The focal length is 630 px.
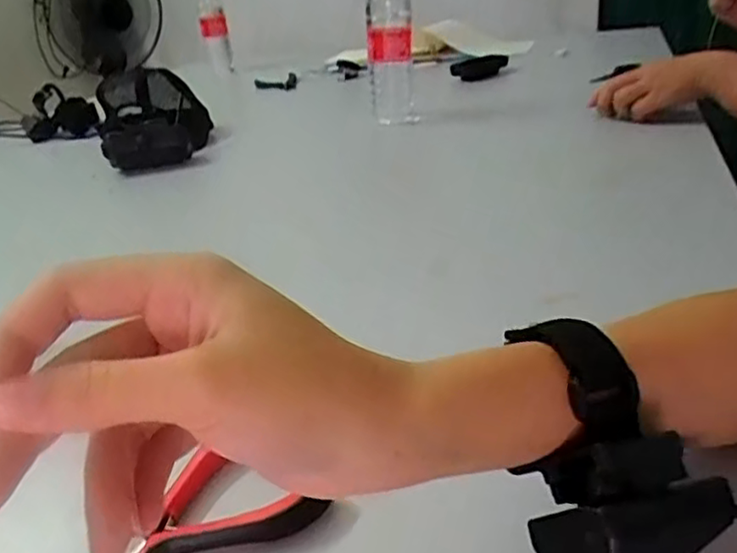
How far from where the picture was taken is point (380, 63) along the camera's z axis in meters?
0.87

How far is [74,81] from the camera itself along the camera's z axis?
7.909 ft

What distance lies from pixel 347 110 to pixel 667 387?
824 millimetres

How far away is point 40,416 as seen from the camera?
0.17 meters

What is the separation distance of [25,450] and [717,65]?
798mm

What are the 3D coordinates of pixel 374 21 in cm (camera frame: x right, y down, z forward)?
(0.8, -35.4, 88.3)

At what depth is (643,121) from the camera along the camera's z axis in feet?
2.56

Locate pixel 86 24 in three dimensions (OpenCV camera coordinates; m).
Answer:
(-1.038, -0.927, 2.332)

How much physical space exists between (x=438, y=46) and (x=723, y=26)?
0.52 metres

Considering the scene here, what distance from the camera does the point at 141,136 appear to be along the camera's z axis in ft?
2.69

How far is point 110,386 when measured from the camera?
16.8cm

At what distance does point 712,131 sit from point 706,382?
734mm

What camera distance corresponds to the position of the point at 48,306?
0.582ft

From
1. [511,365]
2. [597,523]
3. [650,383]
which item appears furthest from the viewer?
[650,383]

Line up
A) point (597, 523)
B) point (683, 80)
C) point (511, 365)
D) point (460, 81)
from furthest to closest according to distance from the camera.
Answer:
point (460, 81)
point (683, 80)
point (511, 365)
point (597, 523)

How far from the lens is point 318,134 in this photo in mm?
1074

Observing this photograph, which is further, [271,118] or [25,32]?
[25,32]

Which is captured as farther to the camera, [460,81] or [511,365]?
[460,81]

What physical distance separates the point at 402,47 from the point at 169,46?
1865mm

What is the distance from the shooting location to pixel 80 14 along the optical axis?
2.30 m

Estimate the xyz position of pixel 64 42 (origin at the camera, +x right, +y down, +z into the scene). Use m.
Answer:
(-1.124, -0.863, 2.343)

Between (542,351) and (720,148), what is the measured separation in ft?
2.71

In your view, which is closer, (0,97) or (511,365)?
(511,365)
